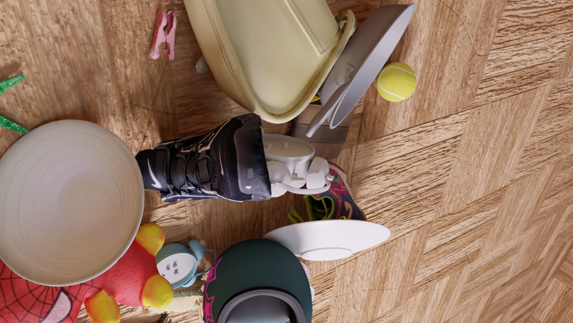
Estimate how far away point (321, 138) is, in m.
0.67
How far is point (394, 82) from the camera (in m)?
0.66
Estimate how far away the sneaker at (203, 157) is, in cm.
47.8
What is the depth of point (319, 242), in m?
0.72
